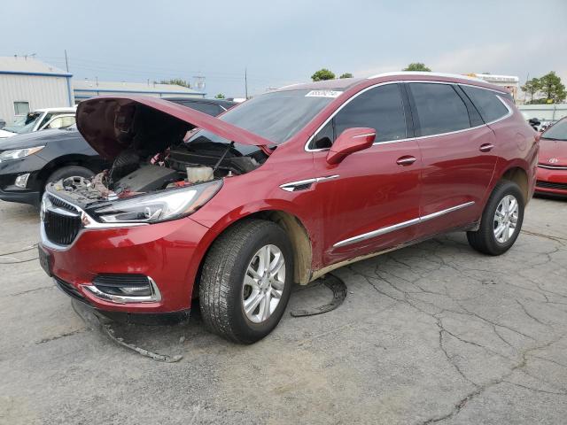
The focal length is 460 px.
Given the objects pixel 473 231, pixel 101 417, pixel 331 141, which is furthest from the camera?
pixel 473 231

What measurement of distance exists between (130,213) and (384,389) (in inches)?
67.9

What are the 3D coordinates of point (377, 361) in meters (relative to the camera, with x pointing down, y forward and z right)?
(0.92, 2.80, 0.58)

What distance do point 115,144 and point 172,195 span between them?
177cm

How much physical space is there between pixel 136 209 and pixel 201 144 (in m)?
1.17

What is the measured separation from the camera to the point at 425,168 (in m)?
3.82

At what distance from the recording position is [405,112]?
3834 millimetres

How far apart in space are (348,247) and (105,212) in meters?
1.75

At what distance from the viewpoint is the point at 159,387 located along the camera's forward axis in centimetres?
252

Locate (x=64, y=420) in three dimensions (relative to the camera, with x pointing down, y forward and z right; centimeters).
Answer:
(103, 226, -108)

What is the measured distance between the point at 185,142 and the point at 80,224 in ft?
4.53

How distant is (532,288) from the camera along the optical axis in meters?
4.02

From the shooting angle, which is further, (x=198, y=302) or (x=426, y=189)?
(x=426, y=189)

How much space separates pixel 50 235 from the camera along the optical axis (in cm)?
305

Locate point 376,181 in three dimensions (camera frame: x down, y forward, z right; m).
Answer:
(-0.24, 3.47, 0.71)

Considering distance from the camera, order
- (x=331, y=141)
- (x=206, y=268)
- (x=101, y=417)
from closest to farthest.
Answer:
(x=101, y=417)
(x=206, y=268)
(x=331, y=141)

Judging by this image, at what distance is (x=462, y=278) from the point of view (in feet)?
13.9

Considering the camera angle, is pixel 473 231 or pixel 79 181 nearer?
pixel 79 181

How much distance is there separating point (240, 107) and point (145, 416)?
279cm

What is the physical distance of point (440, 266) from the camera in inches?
179

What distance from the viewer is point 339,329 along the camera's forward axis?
3201mm

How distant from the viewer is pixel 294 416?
7.56 feet

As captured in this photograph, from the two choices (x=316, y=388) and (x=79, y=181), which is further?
(x=79, y=181)
